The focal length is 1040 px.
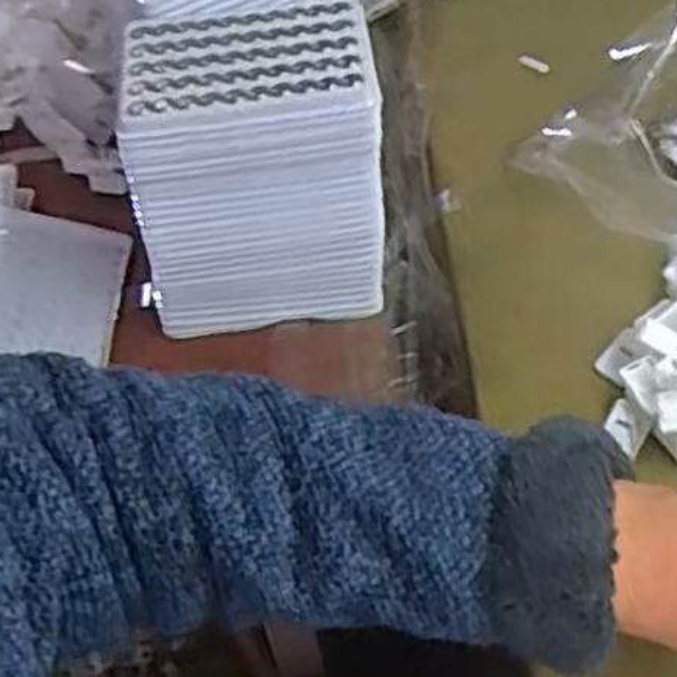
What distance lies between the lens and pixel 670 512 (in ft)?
1.185

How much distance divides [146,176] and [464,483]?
10.22 inches

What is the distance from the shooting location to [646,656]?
1.338ft

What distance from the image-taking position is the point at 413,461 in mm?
371

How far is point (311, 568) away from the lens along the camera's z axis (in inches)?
14.44

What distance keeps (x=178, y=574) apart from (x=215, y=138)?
0.230 metres

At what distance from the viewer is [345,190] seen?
55.1 centimetres

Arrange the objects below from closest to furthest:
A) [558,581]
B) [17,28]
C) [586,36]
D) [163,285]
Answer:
[558,581]
[163,285]
[586,36]
[17,28]

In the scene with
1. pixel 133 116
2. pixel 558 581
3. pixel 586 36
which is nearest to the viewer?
pixel 558 581

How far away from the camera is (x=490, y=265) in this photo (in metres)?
0.579

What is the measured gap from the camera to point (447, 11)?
0.740 m

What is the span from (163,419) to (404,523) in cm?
9.4

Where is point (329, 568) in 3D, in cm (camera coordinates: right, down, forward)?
(-0.3, 8.1, 36.5)

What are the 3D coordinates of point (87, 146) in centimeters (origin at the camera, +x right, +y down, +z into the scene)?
(-17.0, -13.1, 73.0)

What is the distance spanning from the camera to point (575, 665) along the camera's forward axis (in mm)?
355

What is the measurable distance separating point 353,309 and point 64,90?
297 millimetres

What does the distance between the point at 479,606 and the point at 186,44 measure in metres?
0.324

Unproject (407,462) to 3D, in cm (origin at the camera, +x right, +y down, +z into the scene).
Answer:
(2.5, 4.5, 37.1)

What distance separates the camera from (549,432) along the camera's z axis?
36.2 cm

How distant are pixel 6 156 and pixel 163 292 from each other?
0.213 metres

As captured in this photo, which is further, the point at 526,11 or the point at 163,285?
the point at 526,11

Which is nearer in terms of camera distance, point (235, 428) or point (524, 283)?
point (235, 428)

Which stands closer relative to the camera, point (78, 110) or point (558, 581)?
point (558, 581)
